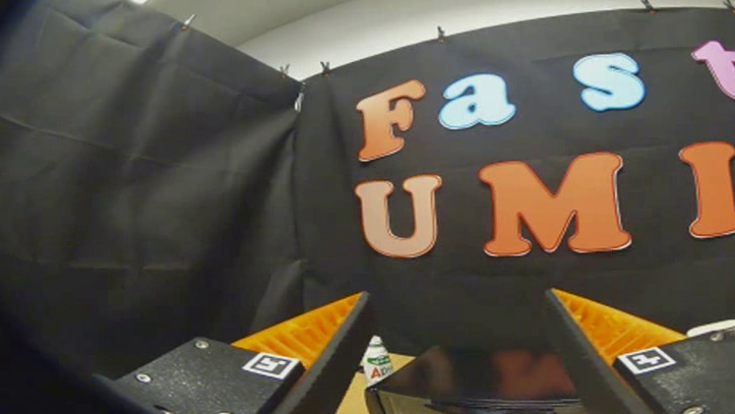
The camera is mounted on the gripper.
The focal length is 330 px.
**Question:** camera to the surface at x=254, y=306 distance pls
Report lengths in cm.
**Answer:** 103.2 centimeters

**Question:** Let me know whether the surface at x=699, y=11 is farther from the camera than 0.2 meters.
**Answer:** yes

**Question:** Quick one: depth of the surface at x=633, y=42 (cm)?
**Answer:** 58.0 centimeters

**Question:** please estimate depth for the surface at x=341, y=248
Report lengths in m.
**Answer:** 1.078 meters

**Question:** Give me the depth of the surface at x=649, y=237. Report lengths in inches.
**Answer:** 22.2 inches

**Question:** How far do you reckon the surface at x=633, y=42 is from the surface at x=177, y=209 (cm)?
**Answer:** 133.8 centimeters

